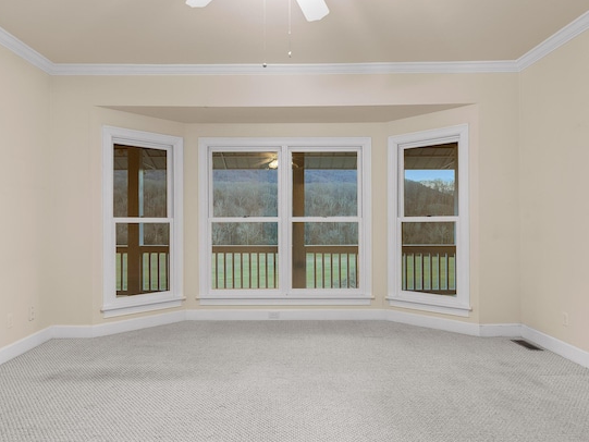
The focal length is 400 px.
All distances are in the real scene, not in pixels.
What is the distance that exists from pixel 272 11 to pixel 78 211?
2611mm

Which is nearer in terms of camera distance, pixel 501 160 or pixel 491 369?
pixel 491 369

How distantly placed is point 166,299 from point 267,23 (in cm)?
300

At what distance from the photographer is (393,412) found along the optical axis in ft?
7.72

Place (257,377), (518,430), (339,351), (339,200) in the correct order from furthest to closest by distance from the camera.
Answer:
1. (339,200)
2. (339,351)
3. (257,377)
4. (518,430)

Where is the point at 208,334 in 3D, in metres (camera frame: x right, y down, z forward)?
(-0.86, 1.14, 3.94)

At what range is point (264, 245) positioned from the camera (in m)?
4.71

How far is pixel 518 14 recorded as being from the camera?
9.94ft

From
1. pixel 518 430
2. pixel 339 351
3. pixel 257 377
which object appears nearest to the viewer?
pixel 518 430

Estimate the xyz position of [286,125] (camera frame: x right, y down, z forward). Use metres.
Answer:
(-0.09, -1.10, 4.58)

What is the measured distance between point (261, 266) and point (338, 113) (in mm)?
1956

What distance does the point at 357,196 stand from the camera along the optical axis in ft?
15.4

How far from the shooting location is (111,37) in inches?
129

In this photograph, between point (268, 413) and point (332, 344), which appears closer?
point (268, 413)

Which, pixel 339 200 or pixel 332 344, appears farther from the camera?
pixel 339 200

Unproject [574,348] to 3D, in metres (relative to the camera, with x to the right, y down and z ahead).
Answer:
(2.23, 1.02, 3.23)

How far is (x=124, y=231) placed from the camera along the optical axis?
4.21 meters

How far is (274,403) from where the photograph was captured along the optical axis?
2.45m

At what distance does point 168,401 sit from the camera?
8.12ft

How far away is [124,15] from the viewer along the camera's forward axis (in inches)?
115

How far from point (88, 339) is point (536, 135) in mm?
4645

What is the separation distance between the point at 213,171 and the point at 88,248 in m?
1.59

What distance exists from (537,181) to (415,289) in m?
1.63
